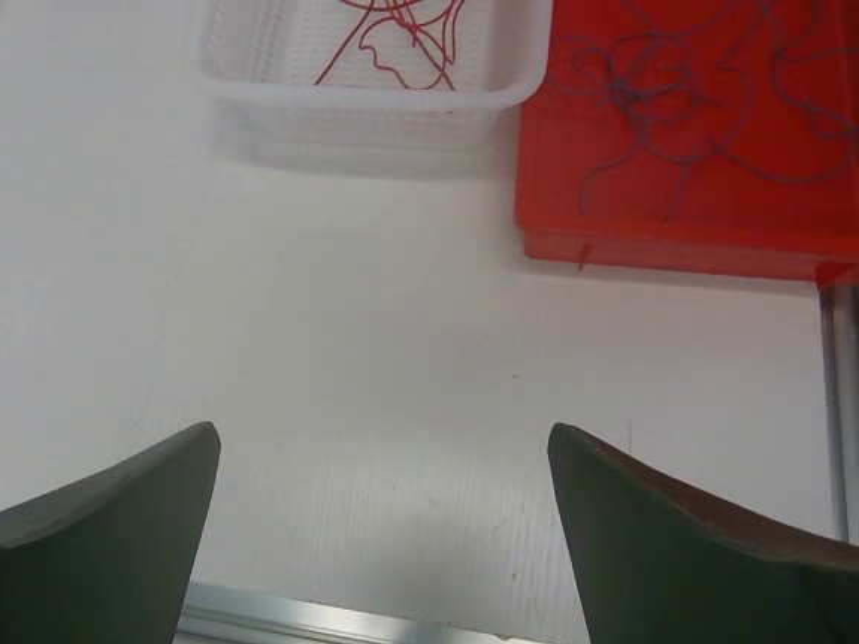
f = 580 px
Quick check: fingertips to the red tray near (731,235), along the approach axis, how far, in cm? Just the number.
22.6

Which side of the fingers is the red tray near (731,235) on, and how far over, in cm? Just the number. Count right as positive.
23.0

